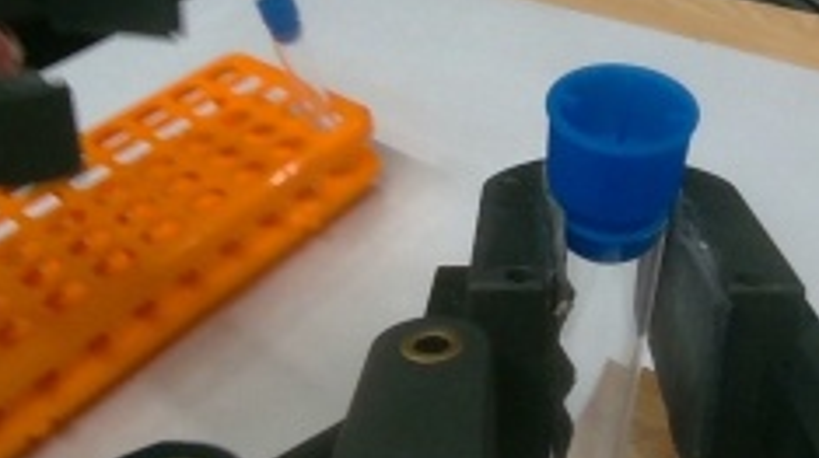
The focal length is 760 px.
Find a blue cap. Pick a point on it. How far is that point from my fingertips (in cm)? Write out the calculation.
Where the fingertips would meet: pixel (587, 231), depth ≈ 11.2 cm
Blue cap: pixel (624, 110), depth ≈ 7.1 cm
Ahead = object depth - fingertip depth = 7.1 - 11.2 = -4.1 cm
Right of the fingertips ≈ 0.0 cm
Down from the fingertips ≈ -1.4 cm
Distance = sqrt(ahead^2 + right^2 + down^2) = sqrt((-4.1)^2 + 0.0^2 + (-1.4)^2) = 4.3 cm
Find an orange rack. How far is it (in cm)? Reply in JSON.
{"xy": [71, 270], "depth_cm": 31.1}
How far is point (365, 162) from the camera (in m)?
0.39
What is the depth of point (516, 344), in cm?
7.1
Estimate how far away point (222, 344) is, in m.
0.33
